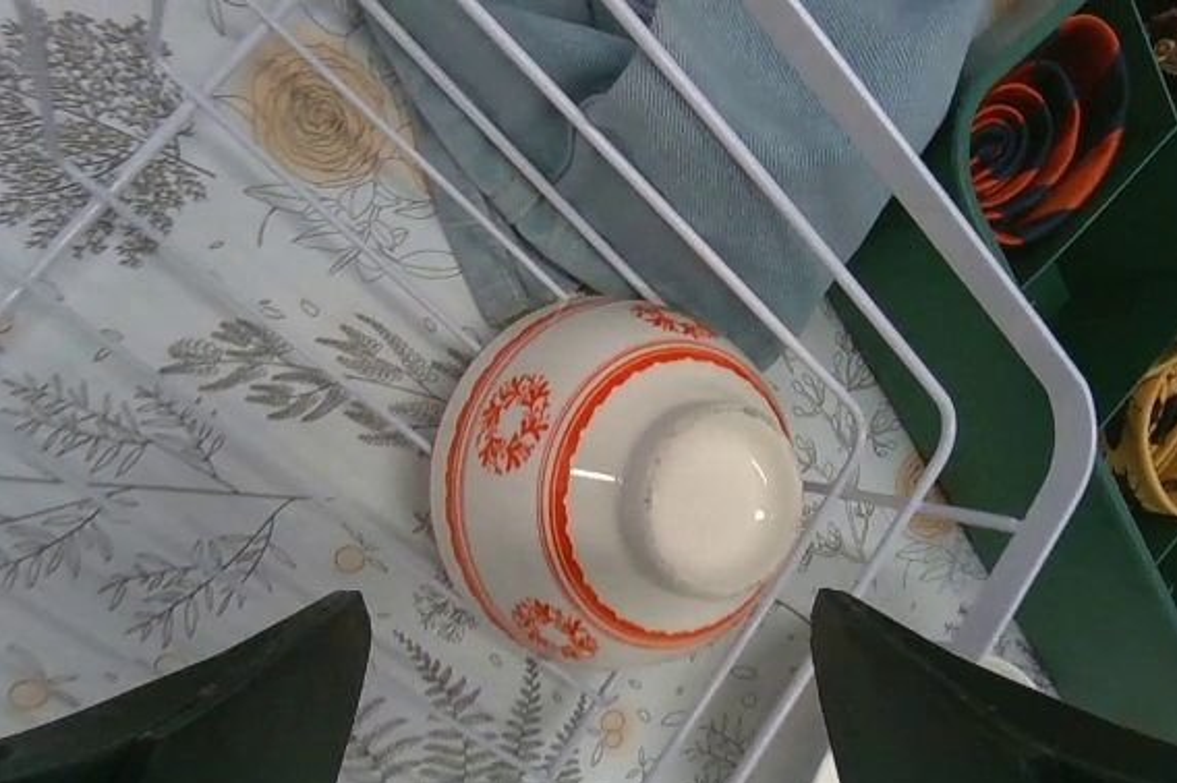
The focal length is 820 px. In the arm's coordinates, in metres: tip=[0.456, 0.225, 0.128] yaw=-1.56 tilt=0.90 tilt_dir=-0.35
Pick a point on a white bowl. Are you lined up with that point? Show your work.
White bowl: at (616, 491)
Going straight down, the gripper lands at: (488, 568)
Error right in the image ≈ 0.024 m
Error up in the image ≈ 0.020 m
Image right, in the arm's axes = (cos(yaw), sin(yaw)) = (cos(-1.56), sin(-1.56)) = (0.011, -1.000)
Image up, in the arm's axes = (-sin(yaw), cos(yaw)) = (1.000, 0.011)
Move = error right * image right + error up * image up = 0.024 * (0.011, -1.000) + 0.020 * (1.000, 0.011) = (0.020, -0.024) m
Target = tip + move = (0.456, 0.225) + (0.020, -0.024) = (0.476, 0.201) m
Length of the move = sqrt(0.020^2 + (-0.024)^2) = 0.031 m
Lined up (within 0.02 m)? 0.031 >= 0.02, so no
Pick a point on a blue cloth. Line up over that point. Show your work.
Blue cloth: at (906, 46)
Going straight down, the gripper lands at: (488, 568)
Error right in the image ≈ 0.089 m
Error up in the image ≈ 0.127 m
Image right, in the arm's axes = (cos(yaw), sin(yaw)) = (cos(-1.56), sin(-1.56)) = (0.011, -1.000)
Image up, in the arm's axes = (-sin(yaw), cos(yaw)) = (1.000, 0.011)
Move = error right * image right + error up * image up = 0.089 * (0.011, -1.000) + 0.127 * (1.000, 0.011) = (0.128, -0.088) m
Target = tip + move = (0.456, 0.225) + (0.128, -0.088) = (0.584, 0.137) m
Length of the move = sqrt(0.128^2 + (-0.088)^2) = 0.155 m
Lined up already (within 0.02 m)? 0.155 >= 0.02, so no
